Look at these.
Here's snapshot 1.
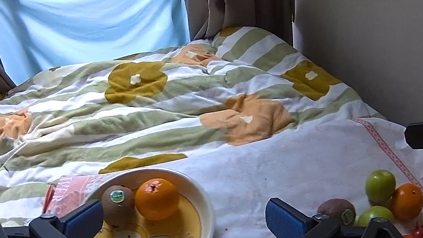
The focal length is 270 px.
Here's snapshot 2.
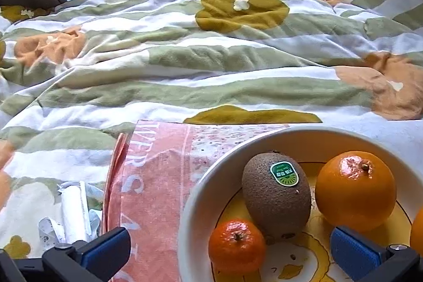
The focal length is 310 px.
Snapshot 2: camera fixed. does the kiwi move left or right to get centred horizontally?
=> left
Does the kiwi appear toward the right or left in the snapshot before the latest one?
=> right
